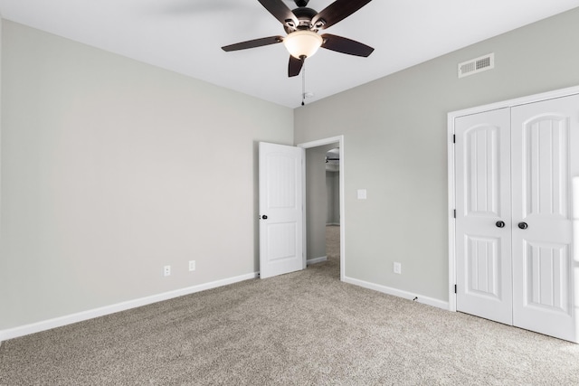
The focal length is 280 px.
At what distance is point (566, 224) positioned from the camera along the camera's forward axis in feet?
7.61

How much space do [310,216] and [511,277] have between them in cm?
312

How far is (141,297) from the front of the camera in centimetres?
317

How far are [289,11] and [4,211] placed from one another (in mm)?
2878

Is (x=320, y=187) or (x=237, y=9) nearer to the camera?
(x=237, y=9)

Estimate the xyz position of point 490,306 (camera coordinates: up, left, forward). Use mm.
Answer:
(-1114, -1967, 2713)

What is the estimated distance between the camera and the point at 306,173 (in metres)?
5.23

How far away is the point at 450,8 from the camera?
7.49 feet

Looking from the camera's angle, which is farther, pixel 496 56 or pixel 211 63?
pixel 211 63

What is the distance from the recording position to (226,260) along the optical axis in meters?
3.93

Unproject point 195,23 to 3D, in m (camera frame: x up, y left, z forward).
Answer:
(1.52, 0.84, 2.50)

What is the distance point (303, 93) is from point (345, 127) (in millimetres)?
765

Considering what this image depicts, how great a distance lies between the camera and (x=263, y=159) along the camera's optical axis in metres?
4.23

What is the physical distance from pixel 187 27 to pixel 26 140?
1791mm

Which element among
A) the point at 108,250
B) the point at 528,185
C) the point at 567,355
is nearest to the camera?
the point at 567,355

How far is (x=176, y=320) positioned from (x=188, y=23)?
2811mm

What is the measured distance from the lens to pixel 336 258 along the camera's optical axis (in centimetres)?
552

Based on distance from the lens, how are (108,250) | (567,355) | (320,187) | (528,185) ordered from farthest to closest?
(320,187), (108,250), (528,185), (567,355)

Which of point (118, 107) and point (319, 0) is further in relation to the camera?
point (118, 107)

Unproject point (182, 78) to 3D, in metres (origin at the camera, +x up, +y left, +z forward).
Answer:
(1.46, 1.37, 3.54)

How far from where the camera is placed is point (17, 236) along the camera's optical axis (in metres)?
2.47

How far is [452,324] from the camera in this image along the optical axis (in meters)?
2.65

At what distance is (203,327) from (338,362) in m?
1.30
